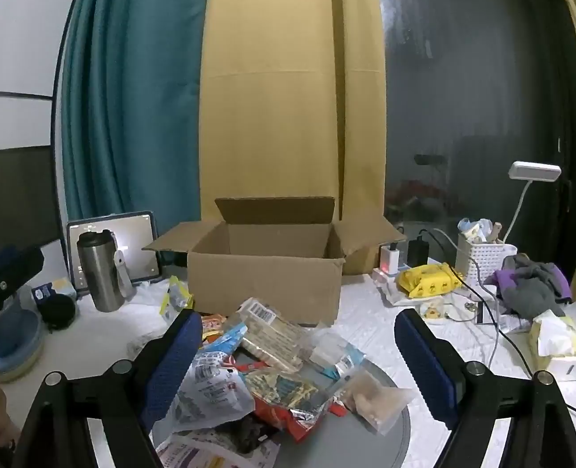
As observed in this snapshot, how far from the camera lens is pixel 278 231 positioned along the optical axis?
2.198ft

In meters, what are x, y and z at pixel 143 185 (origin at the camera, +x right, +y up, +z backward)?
(-0.368, 0.123, -0.619)

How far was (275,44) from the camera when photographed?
0.506 m

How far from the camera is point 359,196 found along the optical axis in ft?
2.014

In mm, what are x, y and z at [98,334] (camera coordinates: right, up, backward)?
(-350, -182, -391)

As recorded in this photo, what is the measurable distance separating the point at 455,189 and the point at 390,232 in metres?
0.484

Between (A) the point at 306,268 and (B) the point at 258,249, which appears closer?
(A) the point at 306,268

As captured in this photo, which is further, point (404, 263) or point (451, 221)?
point (451, 221)

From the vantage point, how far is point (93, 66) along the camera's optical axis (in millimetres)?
463

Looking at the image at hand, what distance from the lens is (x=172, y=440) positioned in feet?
0.630

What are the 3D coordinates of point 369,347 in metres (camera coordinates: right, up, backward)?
(0.129, -0.182, -0.396)

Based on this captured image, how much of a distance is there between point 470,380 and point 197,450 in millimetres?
237

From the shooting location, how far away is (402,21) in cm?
55.6

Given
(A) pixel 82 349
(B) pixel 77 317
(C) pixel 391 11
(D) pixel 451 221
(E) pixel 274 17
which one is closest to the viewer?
(A) pixel 82 349

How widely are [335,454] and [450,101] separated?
34.42 inches

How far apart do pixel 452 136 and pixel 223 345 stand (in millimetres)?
824

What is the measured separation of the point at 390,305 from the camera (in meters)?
0.518

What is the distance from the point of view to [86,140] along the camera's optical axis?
53.7cm

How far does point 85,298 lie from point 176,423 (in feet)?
1.480

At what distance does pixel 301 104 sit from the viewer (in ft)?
1.848

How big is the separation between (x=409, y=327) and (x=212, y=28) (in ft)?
2.223

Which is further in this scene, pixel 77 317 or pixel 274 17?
pixel 274 17

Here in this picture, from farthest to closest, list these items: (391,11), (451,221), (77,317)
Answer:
(451,221)
(391,11)
(77,317)
